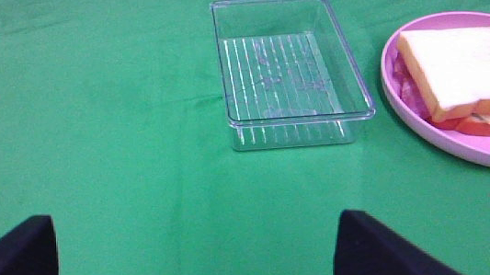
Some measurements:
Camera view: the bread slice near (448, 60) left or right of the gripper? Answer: right
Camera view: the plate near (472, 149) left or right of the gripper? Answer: right
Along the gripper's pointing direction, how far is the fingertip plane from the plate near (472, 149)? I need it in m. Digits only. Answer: 0.267
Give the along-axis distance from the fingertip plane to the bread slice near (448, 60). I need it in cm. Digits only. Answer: 34.2
